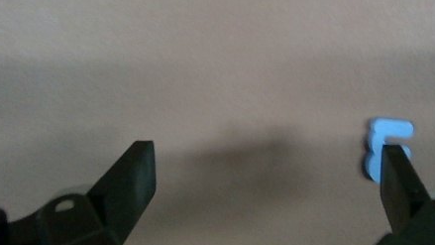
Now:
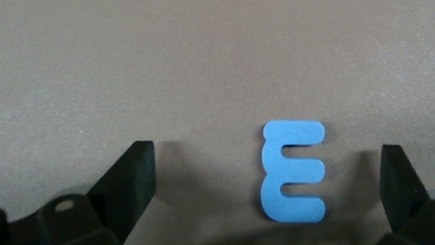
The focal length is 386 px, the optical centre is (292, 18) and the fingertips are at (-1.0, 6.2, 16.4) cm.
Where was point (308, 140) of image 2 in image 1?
[401, 134]
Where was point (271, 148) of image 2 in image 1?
[378, 137]
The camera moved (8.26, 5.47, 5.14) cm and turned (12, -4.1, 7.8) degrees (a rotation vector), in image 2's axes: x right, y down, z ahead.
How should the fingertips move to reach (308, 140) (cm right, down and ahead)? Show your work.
Same point in image 1: (401, 134)
Lens distortion: small
Corrected for the turn = (401, 134) rotated by (-12, 4.1, -7.8) degrees = (465, 213)
Parallax in x = 465 − 308 = 157 px
Pixels from centre = 465 − 292 = 173 px
Depth = (focal length × move right − pixels from centre × move ahead) / parallax = (386 × 8.26 − 173 × 5.14) / 157 = (3188.36 − 889.22) / 157 = 2299.14 / 157 = 14.6 cm
Right of the camera = (x − centre x) × depth / focal length = (308 − 292) × 14.6 / 386 = 0.6 cm
Down from the camera = (y − centre y) × depth / focal length = (140 − 18) × 14.6 / 386 = 4.6 cm
From the fingertips = (right, down, depth) − fingertips = (0.6, 4.6, 14.6) − (-1.0, 6.2, 16.4) = (1.6, -1.6, -1.8) cm
If I closed now, would that point be between the fingertips? maybe
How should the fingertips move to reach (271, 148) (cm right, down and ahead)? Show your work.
Same point in image 1: (378, 137)
Lens distortion: small
Corrected for the turn = (378, 137) rotated by (-12, 4.1, -7.8) degrees = (440, 220)
Parallax in x = 440 − 271 = 169 px
Pixels from centre = 440 − 292 = 148 px
Depth = (focal length × move right − pixels from centre × move ahead) / parallax = (386 × 8.26 − 148 × 5.14) / 169 = (3188.36 − 760.72) / 169 = 2427.64 / 169 = 14.4 cm
Right of the camera = (x − centre x) × depth / focal length = (271 − 292) × 14.4 / 386 = -0.8 cm
Down from the camera = (y − centre y) × depth / focal length = (148 − 18) × 14.4 / 386 = 4.8 cm
From the fingertips = (right, down, depth) − fingertips = (-0.8, 4.8, 14.4) − (-1.0, 6.2, 16.4) = (0.2, -1.4, -2.0) cm
If I closed now, would that point be between the fingertips? maybe
